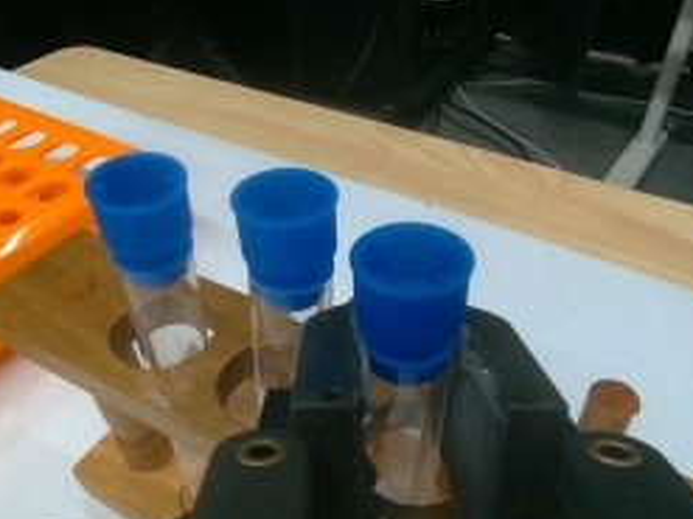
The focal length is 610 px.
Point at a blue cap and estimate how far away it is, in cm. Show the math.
Pixel: (411, 256)
Edge pixels: (412, 223), (412, 380)
Span in pixels = 380 - 223 = 157 px
Actual span ≈ 1.9 cm
Distance from the camera = focal length * actual span / span in pixels = 610 * 1.9 / 157 = 7.4 cm
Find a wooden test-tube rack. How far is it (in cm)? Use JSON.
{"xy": [51, 312], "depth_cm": 13.5}
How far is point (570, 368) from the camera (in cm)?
22.9
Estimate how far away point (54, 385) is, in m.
0.232
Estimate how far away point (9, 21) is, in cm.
117.0
